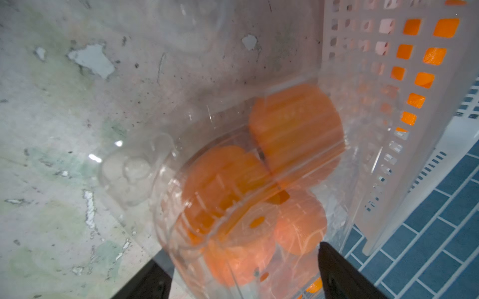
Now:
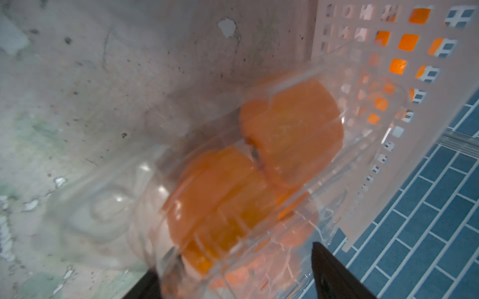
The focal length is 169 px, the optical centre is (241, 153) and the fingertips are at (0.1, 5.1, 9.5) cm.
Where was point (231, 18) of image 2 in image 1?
[253, 33]
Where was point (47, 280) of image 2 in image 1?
[112, 247]
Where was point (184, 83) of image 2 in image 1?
[214, 90]
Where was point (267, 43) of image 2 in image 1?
[284, 50]
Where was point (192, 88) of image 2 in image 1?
[221, 94]
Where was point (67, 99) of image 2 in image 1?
[133, 107]
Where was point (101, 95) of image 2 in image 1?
[155, 103]
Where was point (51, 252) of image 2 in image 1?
[116, 225]
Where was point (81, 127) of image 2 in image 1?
[141, 128]
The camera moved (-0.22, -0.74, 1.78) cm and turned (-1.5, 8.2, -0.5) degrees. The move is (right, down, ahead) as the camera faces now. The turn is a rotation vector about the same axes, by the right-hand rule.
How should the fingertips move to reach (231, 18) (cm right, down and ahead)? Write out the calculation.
Match in image 1: (253, 33)
Lens distortion: small
Corrected for the turn = (253, 33) rotated by (1.5, -8.2, 0.5) degrees = (230, 26)
Disparity in y = 26 − 18 = 8 px, too small to triangulate
Depth ≈ 10.5 cm
Right of the camera ≈ -0.6 cm
Down from the camera ≈ -7.9 cm
From the fingertips = (right, down, depth) − fingertips = (-0.6, -7.9, 10.5) − (0.1, 5.1, 9.5) = (-0.7, -13.0, 1.0) cm
Between the fingers? no
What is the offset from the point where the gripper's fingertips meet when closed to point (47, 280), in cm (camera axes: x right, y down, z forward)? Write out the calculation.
Match in image 1: (112, 247)
Lens distortion: small
Corrected for the turn = (112, 247) rotated by (1.5, -8.2, 0.5) degrees = (70, 252)
Disparity in y = 252 − 280 = -28 px
Pixels from centre = 252 − 153 = 99 px
Depth = (focal length × move down − pixels from centre × move ahead) ÷ disparity = (169 × (-0.74) − 99 × 1.78) ÷ (-28) = (-125.06 − 176.22) ÷ (-28) = -301.28 ÷ (-28) = 10.8 cm
Right of the camera ≈ -12.5 cm
Down from the camera ≈ 7.6 cm
From the fingertips = (right, down, depth) − fingertips = (-12.5, 7.6, 10.8) − (0.1, 5.1, 9.5) = (-12.6, 2.5, 1.3) cm
Between the fingers? no
